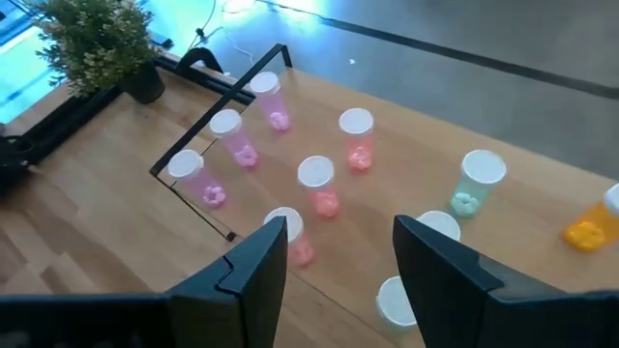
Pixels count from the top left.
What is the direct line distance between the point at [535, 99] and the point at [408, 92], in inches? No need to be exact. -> 24 inches.
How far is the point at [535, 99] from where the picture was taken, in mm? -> 1541 millimeters.
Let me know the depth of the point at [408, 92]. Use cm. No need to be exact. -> 169 centimeters.
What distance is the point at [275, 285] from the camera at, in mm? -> 83 millimeters.
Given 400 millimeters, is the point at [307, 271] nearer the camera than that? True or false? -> True.
